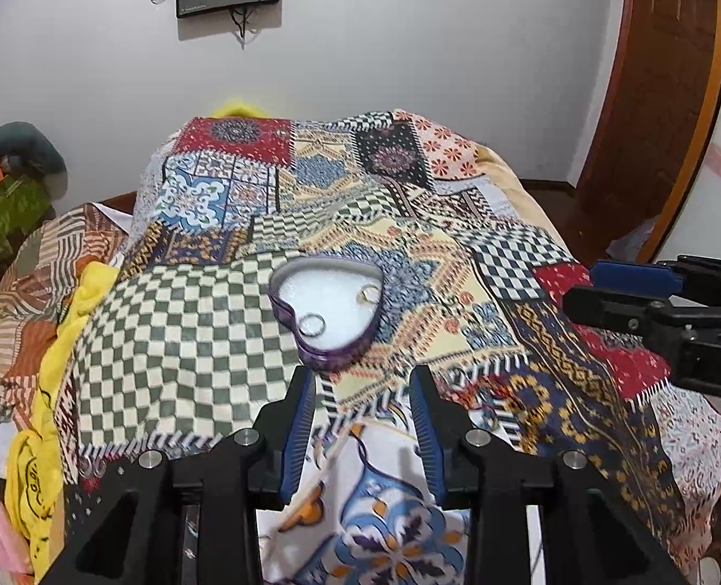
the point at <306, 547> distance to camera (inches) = 6
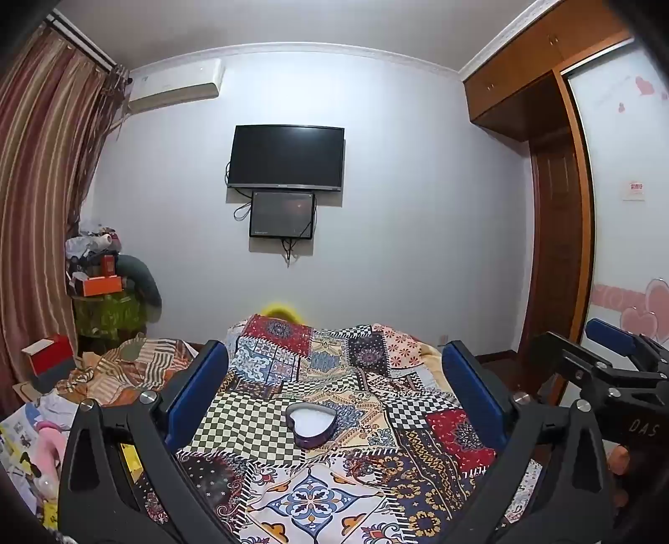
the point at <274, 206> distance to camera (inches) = 59
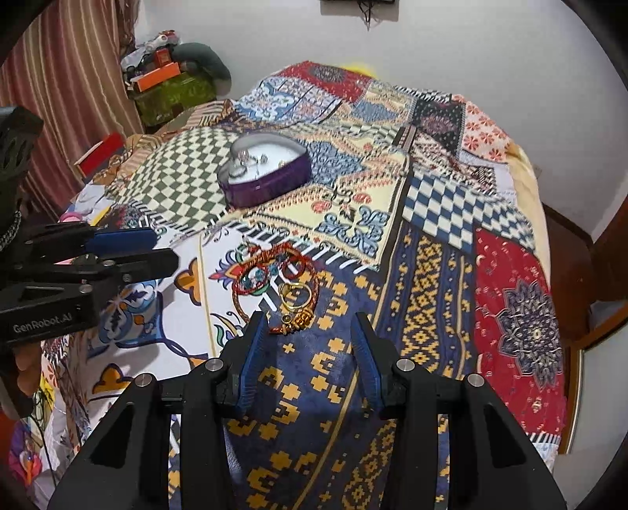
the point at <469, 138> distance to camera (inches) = 17
